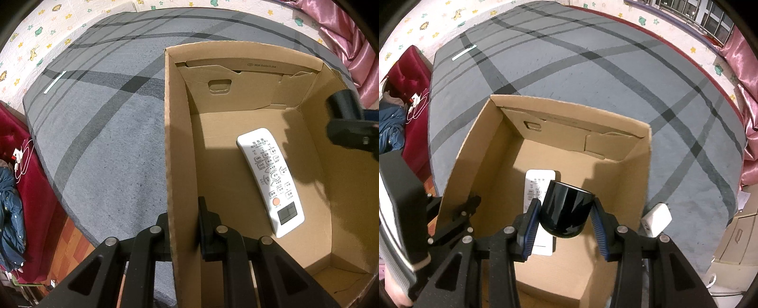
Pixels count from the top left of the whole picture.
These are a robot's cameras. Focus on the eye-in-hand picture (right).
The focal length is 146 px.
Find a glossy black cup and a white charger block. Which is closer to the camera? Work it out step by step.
Glossy black cup: at (566, 208), depth ≈ 10.5 cm
White charger block: at (657, 219), depth ≈ 19.8 cm
Depths: 10.5 < 19.8
Closer: glossy black cup
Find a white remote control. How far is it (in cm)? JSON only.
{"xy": [536, 187], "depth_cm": 21.6}
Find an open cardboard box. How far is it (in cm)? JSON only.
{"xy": [646, 180], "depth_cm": 12.6}
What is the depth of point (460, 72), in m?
0.393
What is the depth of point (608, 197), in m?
0.230
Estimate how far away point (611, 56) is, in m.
0.379
